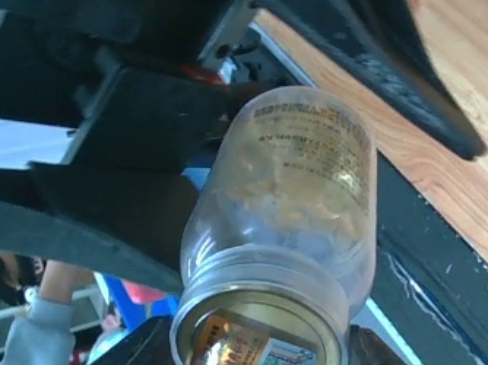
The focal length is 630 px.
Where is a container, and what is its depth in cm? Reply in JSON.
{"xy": [276, 246], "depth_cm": 14.0}
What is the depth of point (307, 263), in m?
0.137
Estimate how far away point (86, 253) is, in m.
0.185
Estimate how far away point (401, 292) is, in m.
0.529
